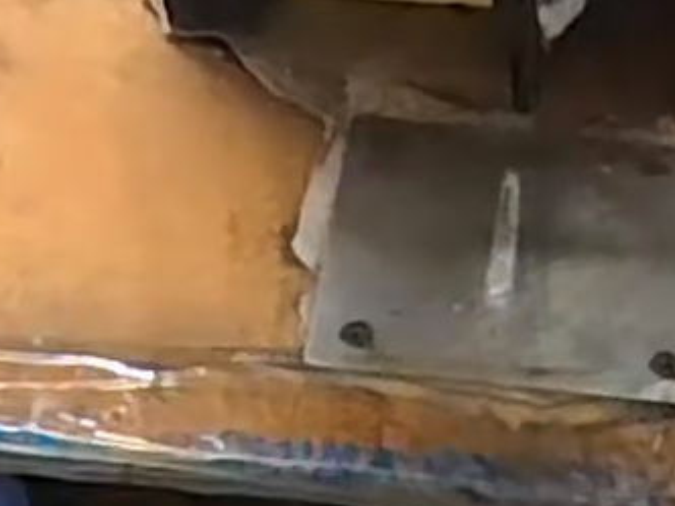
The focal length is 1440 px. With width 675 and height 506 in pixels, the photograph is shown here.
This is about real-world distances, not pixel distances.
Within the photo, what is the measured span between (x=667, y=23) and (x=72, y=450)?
0.31 m

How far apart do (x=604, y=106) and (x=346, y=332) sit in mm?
160

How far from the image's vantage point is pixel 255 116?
0.54 m

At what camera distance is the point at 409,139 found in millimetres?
528

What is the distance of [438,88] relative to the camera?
21.73 inches

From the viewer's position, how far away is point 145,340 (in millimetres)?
447

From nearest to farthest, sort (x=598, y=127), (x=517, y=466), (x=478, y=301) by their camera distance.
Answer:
(x=517, y=466) → (x=478, y=301) → (x=598, y=127)

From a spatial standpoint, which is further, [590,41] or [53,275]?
[590,41]

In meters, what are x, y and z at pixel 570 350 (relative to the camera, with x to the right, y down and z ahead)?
(0.073, 0.031, 0.450)

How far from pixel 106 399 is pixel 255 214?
9.5 centimetres

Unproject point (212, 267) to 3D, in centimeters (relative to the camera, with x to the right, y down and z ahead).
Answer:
(-4.1, 0.5, 47.4)

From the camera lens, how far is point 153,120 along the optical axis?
1.752 feet

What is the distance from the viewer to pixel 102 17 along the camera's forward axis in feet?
1.92

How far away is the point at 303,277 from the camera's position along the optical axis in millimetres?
471

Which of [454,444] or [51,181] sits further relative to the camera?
[51,181]

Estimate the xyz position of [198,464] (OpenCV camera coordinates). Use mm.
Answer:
(-40, 61, 417)

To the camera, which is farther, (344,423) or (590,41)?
(590,41)

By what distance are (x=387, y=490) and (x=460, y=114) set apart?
178 mm

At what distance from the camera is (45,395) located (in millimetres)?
430

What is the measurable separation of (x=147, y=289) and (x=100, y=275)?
0.058ft

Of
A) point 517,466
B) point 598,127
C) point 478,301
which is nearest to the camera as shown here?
point 517,466

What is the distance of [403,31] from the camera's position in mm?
575

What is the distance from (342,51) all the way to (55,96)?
113 mm
